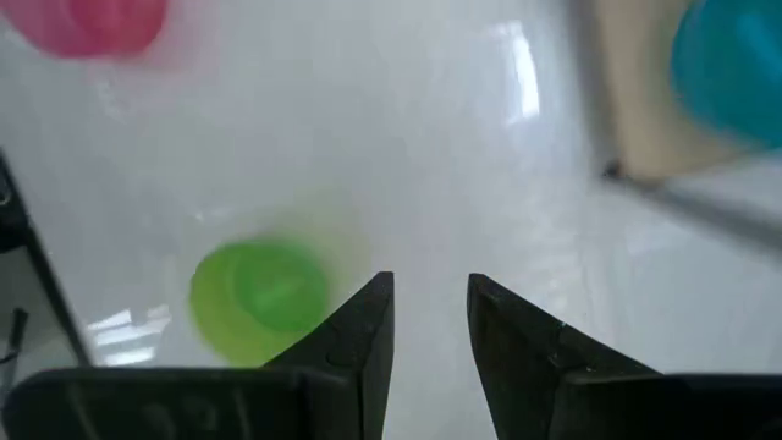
Q: In the approach direction, what's the distance between the fingertips and the pale pink plastic bowl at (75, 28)?
A: 261 millimeters
Q: left or right for the pale pink plastic bowl
A: Left
Q: Does the hand have to go higher or lower in its camera image to point at the pale pink plastic bowl?
A: Up
